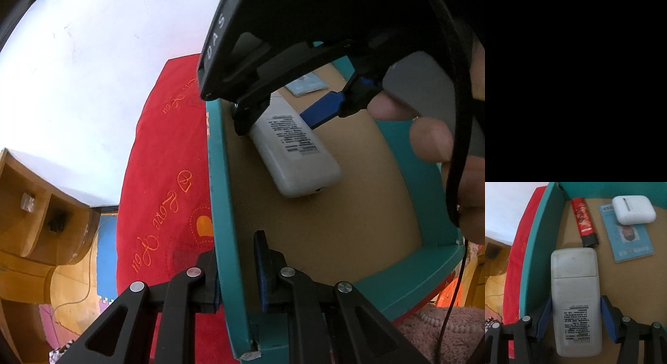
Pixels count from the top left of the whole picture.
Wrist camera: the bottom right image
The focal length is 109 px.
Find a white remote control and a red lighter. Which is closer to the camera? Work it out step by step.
White remote control: at (574, 292), depth ≈ 10.7 cm
Red lighter: at (584, 220), depth ≈ 12.8 cm
Depths: 10.7 < 12.8
Closer to the camera: white remote control
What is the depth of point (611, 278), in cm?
12.4
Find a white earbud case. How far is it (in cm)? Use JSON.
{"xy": [634, 209], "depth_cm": 10.1}
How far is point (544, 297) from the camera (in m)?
0.125
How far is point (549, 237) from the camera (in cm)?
12.6
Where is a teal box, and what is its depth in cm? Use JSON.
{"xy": [536, 249], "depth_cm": 10.5}
